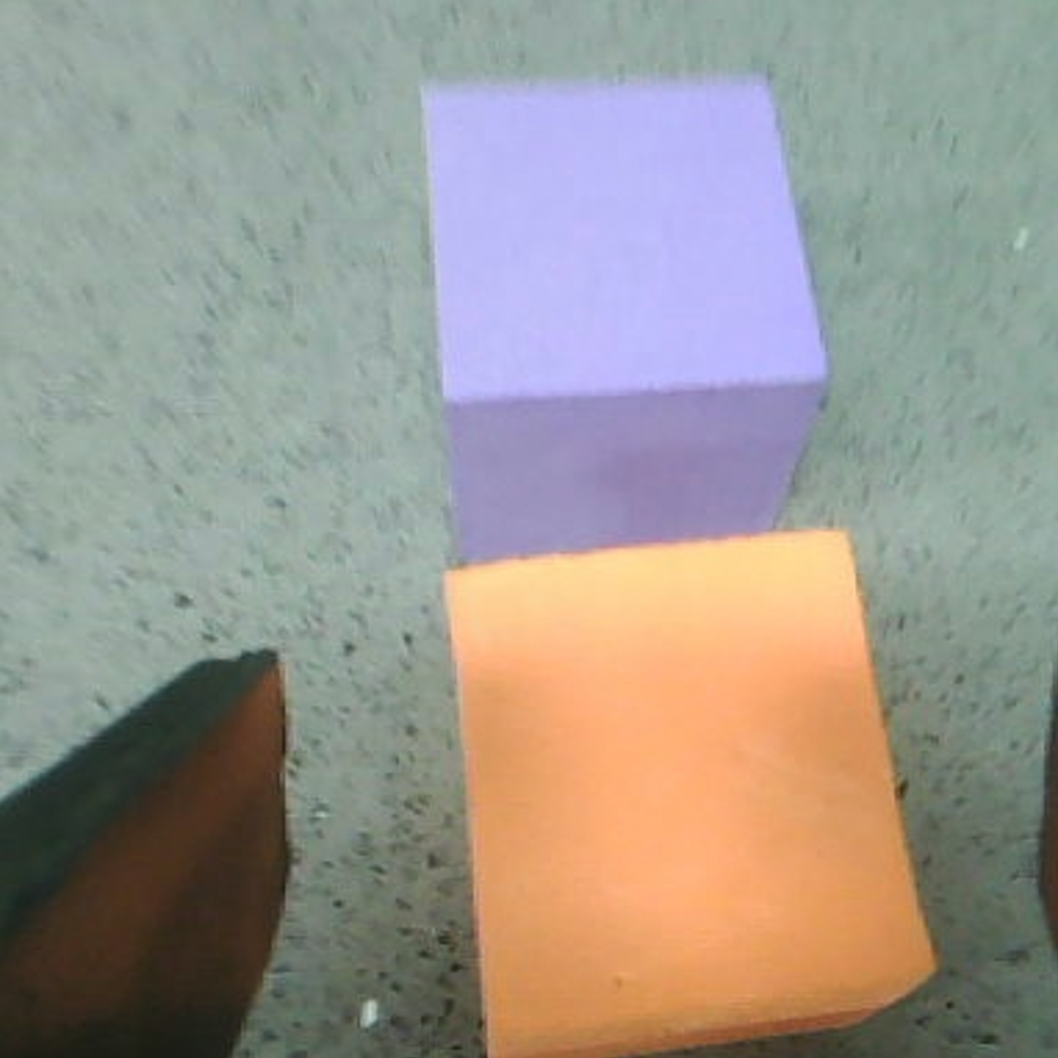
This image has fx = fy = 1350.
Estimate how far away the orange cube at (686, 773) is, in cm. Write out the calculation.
Physical span ≈ 6.5 cm
Edges: (662, 547), (715, 1043)
Apparent span = √((715 - 662)² + (1043 - 547)²) = 499 px
Depth = focal length × physical span / apparent span = 1350 × 6.5 / 499 = 17.6 cm
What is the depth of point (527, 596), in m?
0.19
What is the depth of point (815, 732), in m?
0.18
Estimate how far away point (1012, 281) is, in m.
0.30
